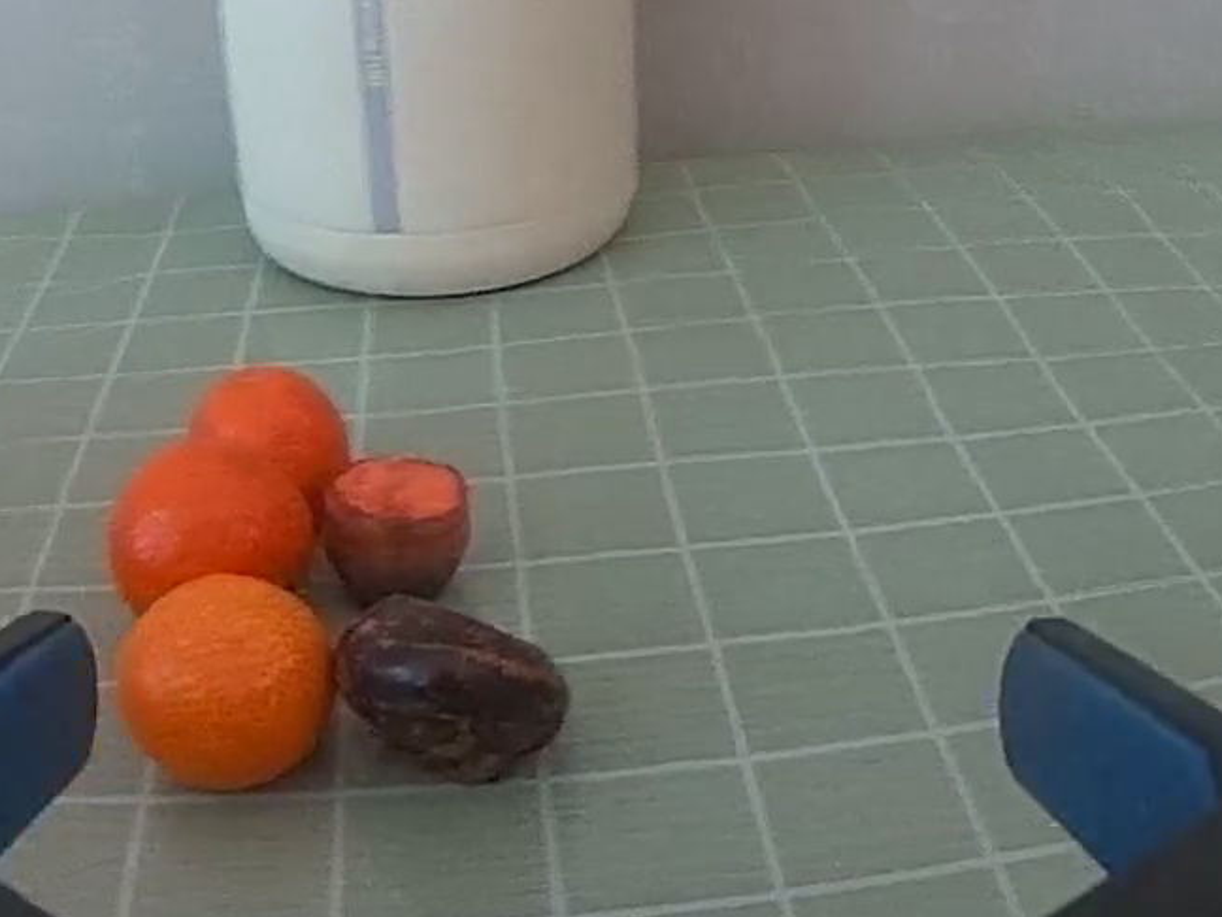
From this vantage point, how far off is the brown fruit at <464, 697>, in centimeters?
The camera is separated from the brown fruit at <464, 697> by 22.1 centimeters.
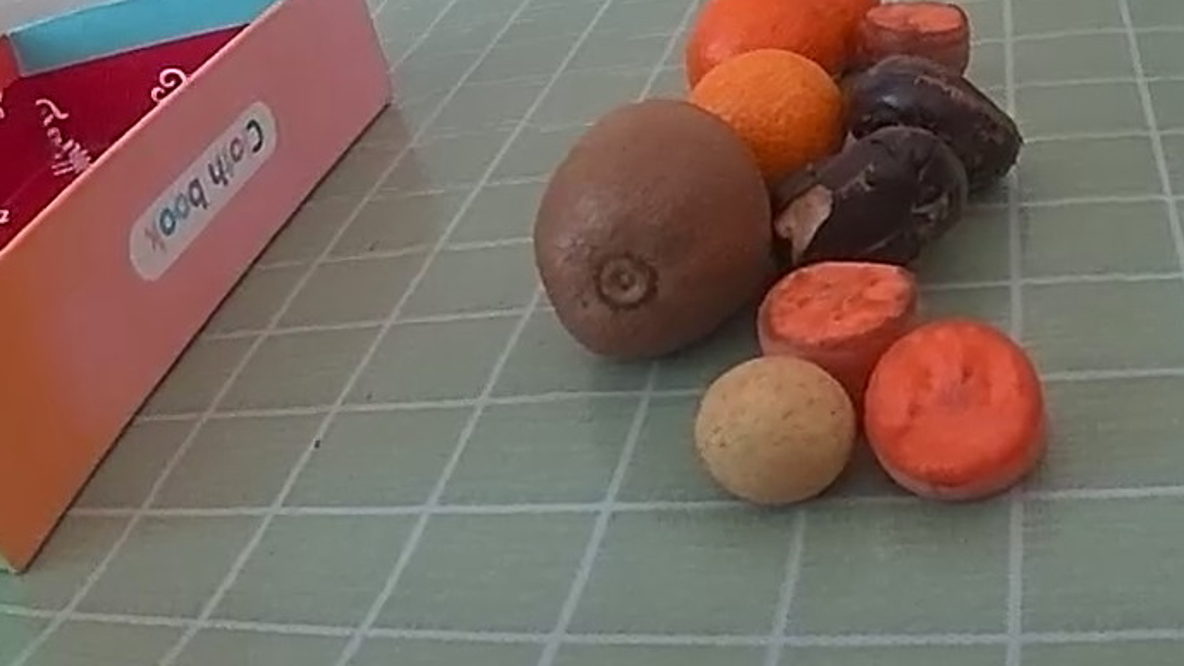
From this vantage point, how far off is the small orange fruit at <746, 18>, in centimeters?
The camera is separated from the small orange fruit at <746, 18> by 31.0 centimeters.
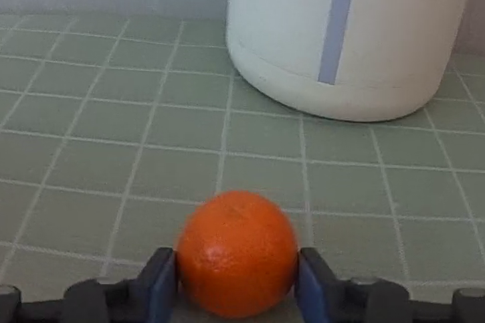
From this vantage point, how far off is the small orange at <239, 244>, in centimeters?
The camera is separated from the small orange at <239, 244> by 12.2 centimeters.
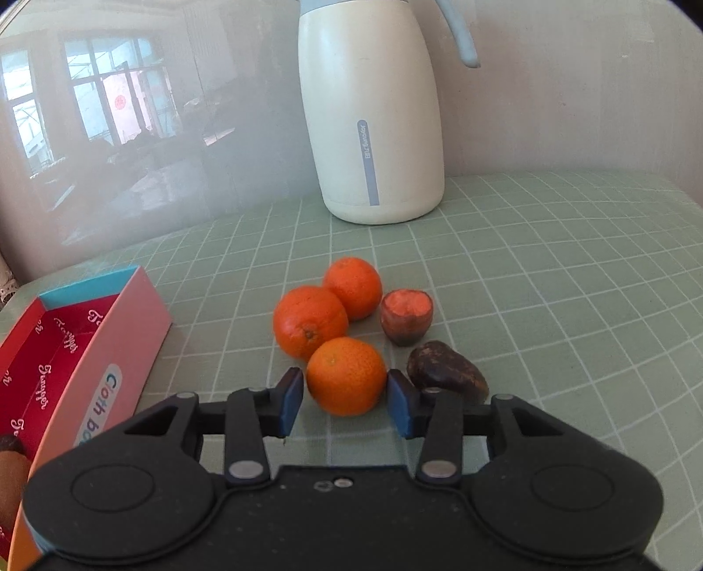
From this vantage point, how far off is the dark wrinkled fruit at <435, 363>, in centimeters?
The camera is separated from the dark wrinkled fruit at <435, 363> by 13.0 centimeters.
